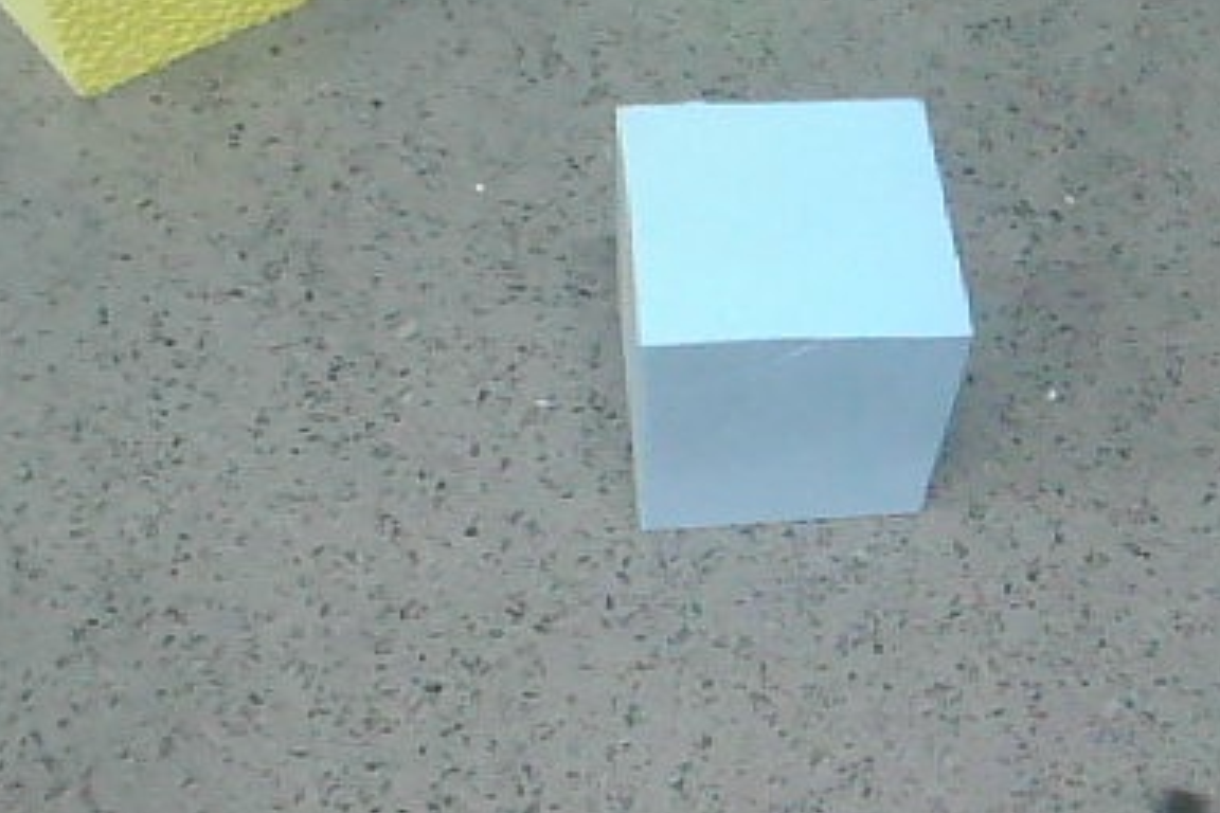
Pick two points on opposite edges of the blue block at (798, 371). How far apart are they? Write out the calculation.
Real size ≈ 8.2 cm
Opposite edges: (785, 105), (806, 520)
Size in pixels = √((806 − 785)² + (520 − 105)²) = 416 px
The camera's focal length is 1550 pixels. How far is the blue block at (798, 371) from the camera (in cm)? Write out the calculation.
Distance from the camera = focal length × real size ÷ size in pixels = 1550 × 8.2 ÷ 416 = 30.6 cm
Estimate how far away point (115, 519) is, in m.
0.309
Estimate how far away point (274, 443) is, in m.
0.322
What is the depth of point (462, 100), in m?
0.377
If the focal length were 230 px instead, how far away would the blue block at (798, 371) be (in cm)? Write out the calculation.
Distance from the camera = focal length × real size ÷ size in pixels = 230 × 8.2 ÷ 416 = 4.5 cm
